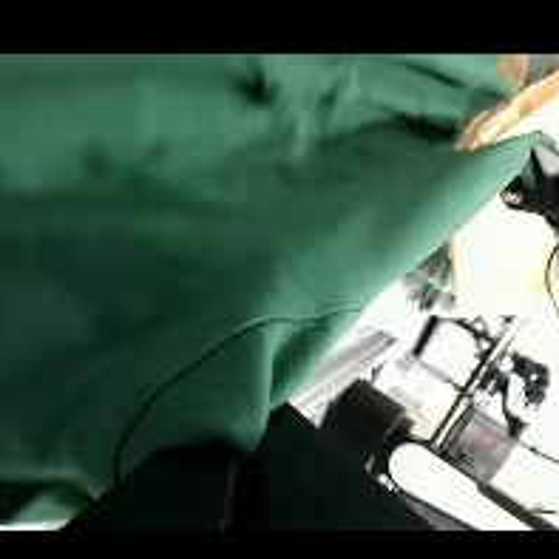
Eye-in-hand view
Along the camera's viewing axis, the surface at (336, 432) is 78.6 cm out.
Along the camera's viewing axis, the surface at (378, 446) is 76.6 cm out.
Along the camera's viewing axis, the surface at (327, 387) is 76.1 cm out.
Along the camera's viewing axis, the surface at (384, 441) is 76.7 cm out.
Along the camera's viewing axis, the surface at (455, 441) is 269.0 cm out.
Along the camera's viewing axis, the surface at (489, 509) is 70.6 cm out.
